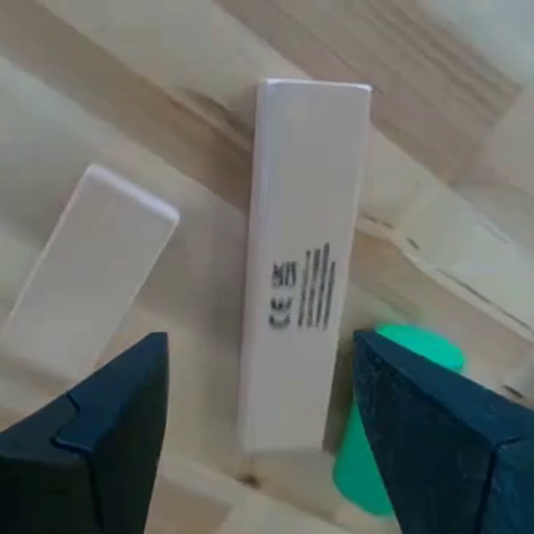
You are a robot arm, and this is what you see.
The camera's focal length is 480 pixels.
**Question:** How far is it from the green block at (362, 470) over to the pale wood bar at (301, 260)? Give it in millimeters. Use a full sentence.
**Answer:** The distance of the green block at (362, 470) from the pale wood bar at (301, 260) is about 81 mm.

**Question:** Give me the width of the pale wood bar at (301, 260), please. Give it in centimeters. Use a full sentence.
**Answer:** The pale wood bar at (301, 260) has a width of 3.3 cm.

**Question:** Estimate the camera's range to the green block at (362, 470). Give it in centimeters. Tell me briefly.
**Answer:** The depth of the green block at (362, 470) is 17.2 cm.

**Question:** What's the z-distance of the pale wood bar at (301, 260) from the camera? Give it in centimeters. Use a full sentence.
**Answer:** The camera is separated from the pale wood bar at (301, 260) by 15.4 cm.

